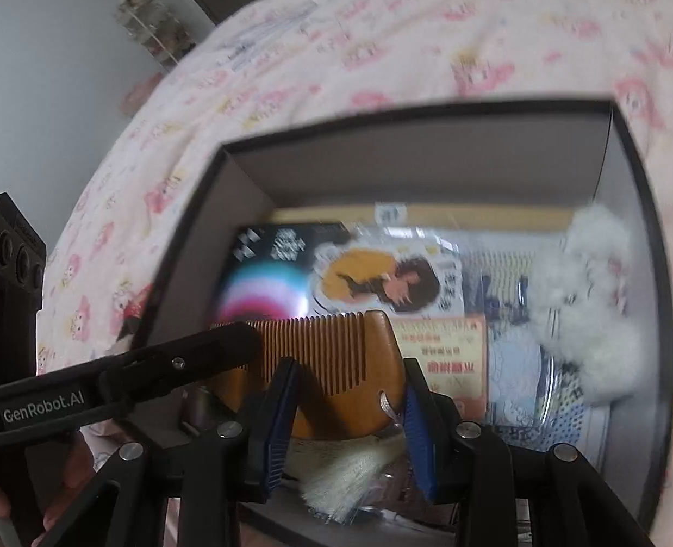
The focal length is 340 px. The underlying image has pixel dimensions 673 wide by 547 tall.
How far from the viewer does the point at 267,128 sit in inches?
16.77

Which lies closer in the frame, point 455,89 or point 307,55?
point 455,89

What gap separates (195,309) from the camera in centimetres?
25.2

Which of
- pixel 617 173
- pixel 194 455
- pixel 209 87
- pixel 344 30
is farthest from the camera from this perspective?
pixel 209 87

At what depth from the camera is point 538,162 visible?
0.178 m

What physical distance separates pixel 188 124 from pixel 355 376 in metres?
0.648

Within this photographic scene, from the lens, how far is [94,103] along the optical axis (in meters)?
1.542

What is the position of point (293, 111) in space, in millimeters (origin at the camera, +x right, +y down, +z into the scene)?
(-59, -220, 416)

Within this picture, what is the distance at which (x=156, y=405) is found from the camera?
0.213 m

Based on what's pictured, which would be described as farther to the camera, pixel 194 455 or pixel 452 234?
pixel 452 234

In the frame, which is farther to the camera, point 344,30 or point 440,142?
point 344,30

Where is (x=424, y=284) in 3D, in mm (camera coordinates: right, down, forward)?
(49, 6, 184)

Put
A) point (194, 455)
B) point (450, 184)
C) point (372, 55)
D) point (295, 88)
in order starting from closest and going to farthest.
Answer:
point (194, 455) → point (450, 184) → point (372, 55) → point (295, 88)

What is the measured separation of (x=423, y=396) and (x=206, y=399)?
189 millimetres

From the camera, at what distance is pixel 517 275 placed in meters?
0.168

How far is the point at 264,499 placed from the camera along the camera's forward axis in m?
0.063

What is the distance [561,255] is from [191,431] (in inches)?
10.57

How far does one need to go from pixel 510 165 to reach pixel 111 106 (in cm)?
238.7

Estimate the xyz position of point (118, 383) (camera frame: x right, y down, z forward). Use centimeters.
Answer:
(-6.6, 3.3, 8.2)

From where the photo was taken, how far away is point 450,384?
0.152 metres

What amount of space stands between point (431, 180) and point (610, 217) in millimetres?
126

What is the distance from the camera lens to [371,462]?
136 millimetres

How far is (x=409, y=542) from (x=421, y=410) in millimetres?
101
